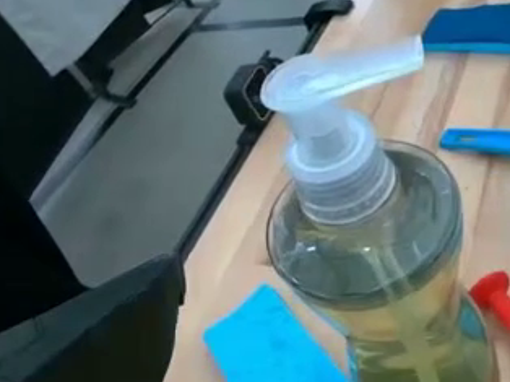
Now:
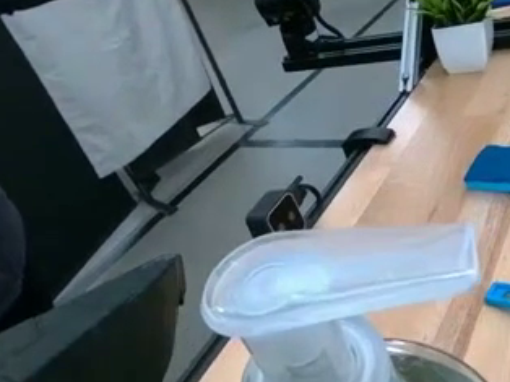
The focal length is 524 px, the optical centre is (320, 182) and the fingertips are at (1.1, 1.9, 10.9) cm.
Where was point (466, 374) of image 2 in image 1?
[425, 160]
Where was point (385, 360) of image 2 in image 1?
[372, 135]
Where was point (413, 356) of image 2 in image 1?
[390, 149]
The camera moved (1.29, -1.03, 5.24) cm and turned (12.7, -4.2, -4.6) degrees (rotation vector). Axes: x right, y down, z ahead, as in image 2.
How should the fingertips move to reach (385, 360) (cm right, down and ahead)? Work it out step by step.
Match in image 1: (372, 135)
Lens distortion: small
Without the rotation = (372, 135) rotated by (-12.7, 4.2, 4.6) degrees = (411, 258)
Disparity in y = 258 - 360 = -102 px
Pixels from centre = 258 - 182 = 76 px
Depth = (focal length · move down - pixels from centre · move ahead) / disparity = (524 · (-1.03) - 76 · 5.24) / (-102) = (-539.72 - 398.24) / (-102) = -937.96 / (-102) = 9.2 cm
Right of the camera = (x - centre x) · depth / focal length = (385 - 320) · 9.2 / 524 = 1.1 cm
Down from the camera = (y - centre y) · depth / focal length = (360 - 182) · 9.2 / 524 = 3.1 cm
Offset = (right, down, depth) - fingertips = (1.1, 3.1, 9.2) - (1.1, 1.9, 10.9) = (0.0, 1.2, -1.7) cm
If I closed now, would that point be between the fingertips? yes
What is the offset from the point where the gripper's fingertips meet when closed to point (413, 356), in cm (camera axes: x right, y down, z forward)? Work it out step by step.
Match in image 1: (390, 149)
Lens distortion: small
Without the rotation = (390, 149) rotated by (-12.7, 4.2, 4.6) degrees = (429, 274)
Disparity in y = 274 - 356 = -82 px
Pixels from centre = 274 - 182 = 92 px
Depth = (focal length · move down - pixels from centre · move ahead) / disparity = (524 · (-1.03) - 92 · 5.24) / (-82) = (-539.72 - 482.08) / (-82) = -1021.8 / (-82) = 12.5 cm
Right of the camera = (x - centre x) · depth / focal length = (413 - 320) · 12.5 / 524 = 2.2 cm
Down from the camera = (y - centre y) · depth / focal length = (356 - 182) · 12.5 / 524 = 4.2 cm
Offset = (right, down, depth) - fingertips = (2.2, 4.2, 12.5) - (1.1, 1.9, 10.9) = (1.1, 2.3, 1.6) cm
If I closed now, would that point be between the fingertips? no
